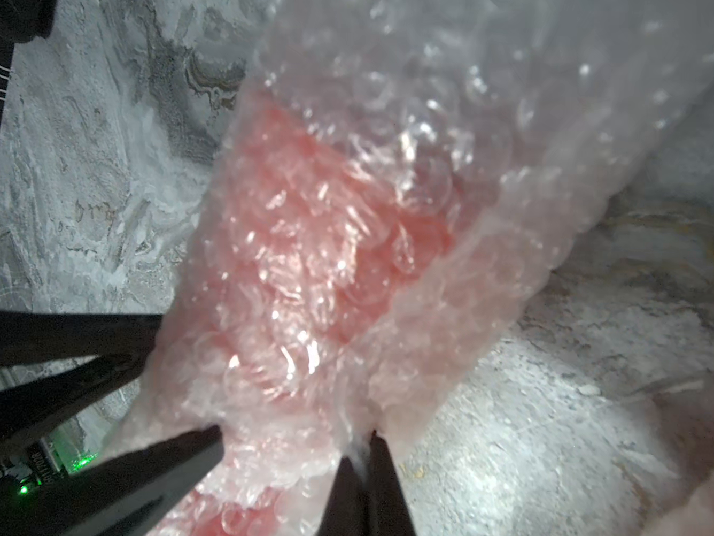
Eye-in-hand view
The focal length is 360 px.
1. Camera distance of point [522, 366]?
13.0 centimeters
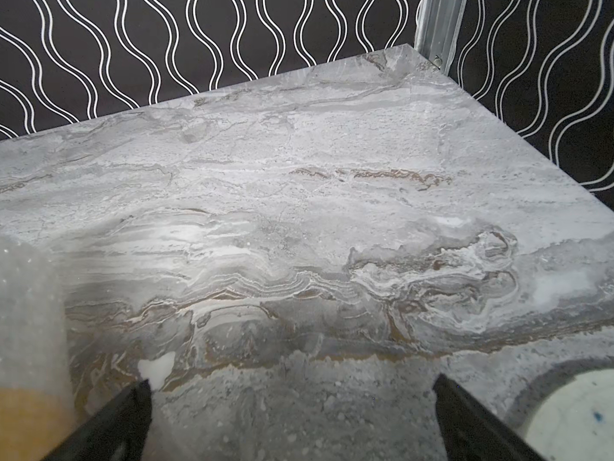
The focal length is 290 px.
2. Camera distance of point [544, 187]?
21.5 centimeters
